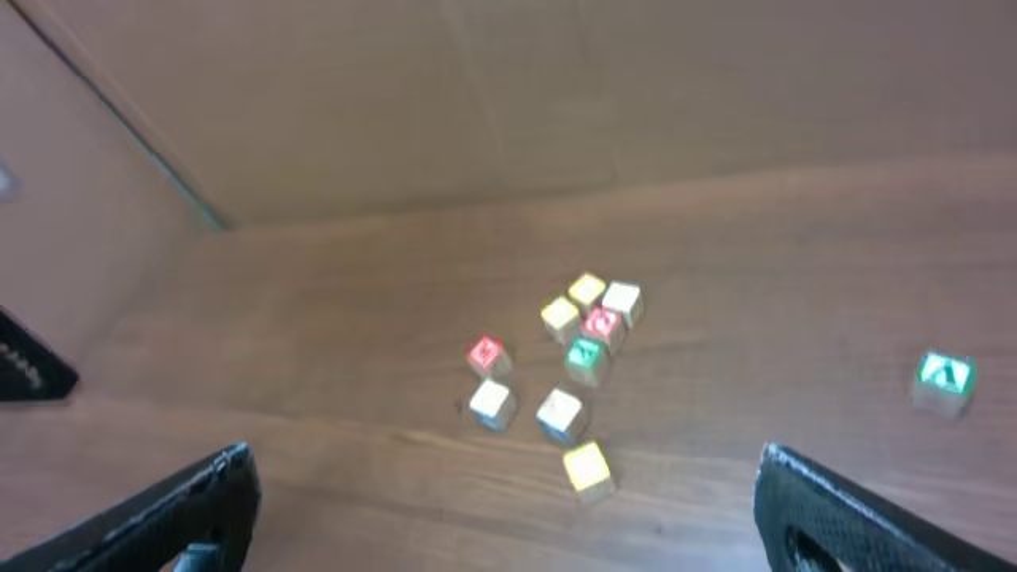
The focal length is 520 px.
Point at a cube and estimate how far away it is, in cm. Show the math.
Position in the image: (944, 378)
Opposite edges: (939, 413), (948, 356)
Size in pixels = √((948 − 939)² + (413 − 356)²) = 58 px
Actual size ≈ 4.1 cm
Distance = focal length × actual size ÷ size in pixels = 520 × 4.1 ÷ 58 = 36.8 cm
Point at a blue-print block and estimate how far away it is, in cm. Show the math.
Position in the image: (560, 415)
Opposite edges: (544, 402), (583, 432)
Size in pixels = √((583 − 544)² + (432 − 402)²) = 49 px
Actual size ≈ 4.3 cm
Distance = focal length × actual size ÷ size in pixels = 520 × 4.3 ÷ 49 = 45.6 cm
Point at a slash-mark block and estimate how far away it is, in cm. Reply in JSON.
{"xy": [491, 404], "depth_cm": 47.8}
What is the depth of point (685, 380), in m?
0.46
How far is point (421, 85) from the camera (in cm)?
67.0
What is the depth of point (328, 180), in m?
0.86
